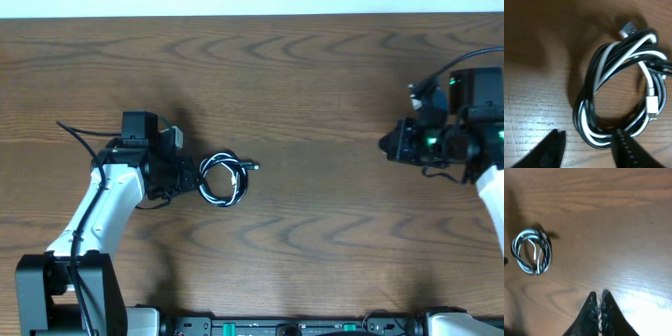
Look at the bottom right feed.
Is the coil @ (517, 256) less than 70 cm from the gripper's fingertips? Yep.
